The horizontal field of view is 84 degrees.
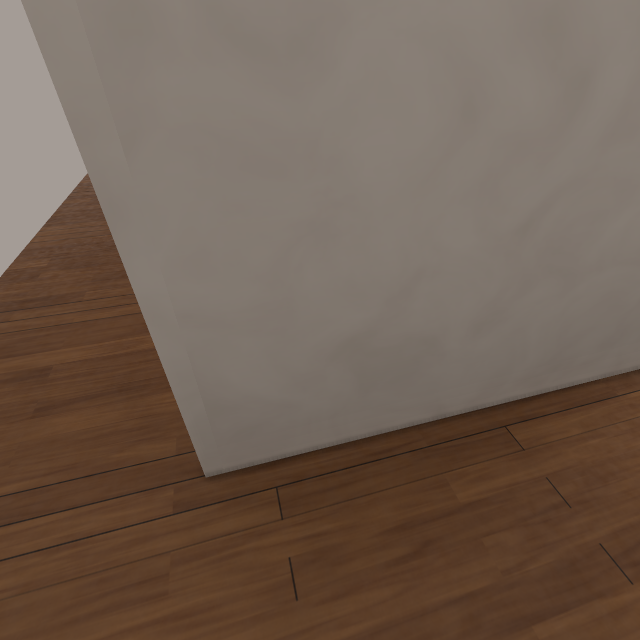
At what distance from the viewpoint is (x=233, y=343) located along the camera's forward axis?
1103 millimetres

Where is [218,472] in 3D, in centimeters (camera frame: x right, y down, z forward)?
(-42.8, 64.3, 149.1)

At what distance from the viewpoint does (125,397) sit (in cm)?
182.7

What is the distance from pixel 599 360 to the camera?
1.80 metres

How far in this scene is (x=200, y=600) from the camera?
116.0 cm

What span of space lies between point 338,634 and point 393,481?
1.788 ft

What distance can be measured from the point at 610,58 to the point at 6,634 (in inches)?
92.87

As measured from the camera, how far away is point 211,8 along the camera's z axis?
0.64m

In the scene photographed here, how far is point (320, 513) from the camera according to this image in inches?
54.13

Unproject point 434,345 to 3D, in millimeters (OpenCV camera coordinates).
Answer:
(444, 99, 1374)

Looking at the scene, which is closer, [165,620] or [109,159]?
[109,159]

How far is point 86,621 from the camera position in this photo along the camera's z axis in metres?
1.12

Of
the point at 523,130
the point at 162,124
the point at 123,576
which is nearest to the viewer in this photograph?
the point at 162,124

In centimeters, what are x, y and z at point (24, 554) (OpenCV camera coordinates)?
(-105.6, 83.8, 126.5)

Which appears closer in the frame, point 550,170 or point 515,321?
point 550,170

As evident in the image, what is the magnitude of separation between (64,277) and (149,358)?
135.6cm

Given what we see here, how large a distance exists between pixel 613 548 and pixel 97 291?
3.19 m

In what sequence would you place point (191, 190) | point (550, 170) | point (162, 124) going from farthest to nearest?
point (550, 170), point (191, 190), point (162, 124)

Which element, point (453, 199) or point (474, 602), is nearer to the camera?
point (453, 199)

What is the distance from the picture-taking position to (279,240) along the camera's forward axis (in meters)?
0.94

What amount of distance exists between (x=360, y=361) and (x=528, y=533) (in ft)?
2.94

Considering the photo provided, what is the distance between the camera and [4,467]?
152.5 cm

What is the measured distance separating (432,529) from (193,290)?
3.983ft
